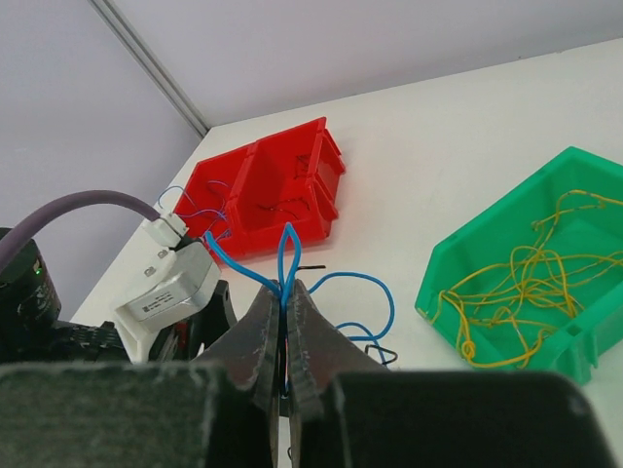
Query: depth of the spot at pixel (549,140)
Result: 48.0 centimeters.
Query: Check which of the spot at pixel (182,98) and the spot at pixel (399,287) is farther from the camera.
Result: The spot at pixel (182,98).
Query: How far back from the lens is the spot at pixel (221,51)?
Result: 81.7 centimeters.
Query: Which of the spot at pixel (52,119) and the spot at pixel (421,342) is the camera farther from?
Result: The spot at pixel (52,119).
